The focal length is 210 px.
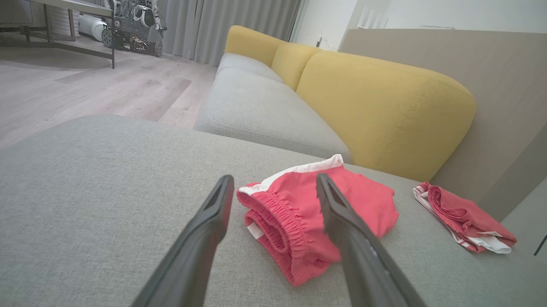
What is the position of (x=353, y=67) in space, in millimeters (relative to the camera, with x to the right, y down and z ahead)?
(379, -458, 985)

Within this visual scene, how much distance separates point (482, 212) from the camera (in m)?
0.462

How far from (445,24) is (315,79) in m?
0.808

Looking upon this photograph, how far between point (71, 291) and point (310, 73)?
154.3cm

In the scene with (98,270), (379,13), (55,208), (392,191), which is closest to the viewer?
(98,270)

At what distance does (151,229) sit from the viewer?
21.8cm

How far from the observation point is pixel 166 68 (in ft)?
7.730

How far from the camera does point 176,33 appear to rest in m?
3.112

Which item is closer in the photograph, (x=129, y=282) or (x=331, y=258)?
(x=129, y=282)

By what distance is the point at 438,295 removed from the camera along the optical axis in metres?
0.258

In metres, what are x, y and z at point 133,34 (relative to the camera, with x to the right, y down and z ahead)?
(-1.758, -1.619, 2.531)

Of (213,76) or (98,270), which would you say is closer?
(98,270)

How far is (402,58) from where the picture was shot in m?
1.107

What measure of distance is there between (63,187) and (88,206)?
0.048m

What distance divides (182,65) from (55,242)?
3.084m

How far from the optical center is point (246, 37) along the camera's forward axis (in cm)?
258.8

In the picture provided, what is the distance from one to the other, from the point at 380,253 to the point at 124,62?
2727mm

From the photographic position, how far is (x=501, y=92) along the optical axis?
0.657 metres

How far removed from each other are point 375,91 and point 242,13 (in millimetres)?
3211

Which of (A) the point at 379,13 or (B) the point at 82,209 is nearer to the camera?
(B) the point at 82,209

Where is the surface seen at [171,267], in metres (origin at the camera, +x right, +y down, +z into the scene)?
(-0.030, 0.031, 0.061)

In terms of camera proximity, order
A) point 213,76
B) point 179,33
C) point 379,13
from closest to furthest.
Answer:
point 379,13, point 213,76, point 179,33

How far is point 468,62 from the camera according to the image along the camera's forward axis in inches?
30.59
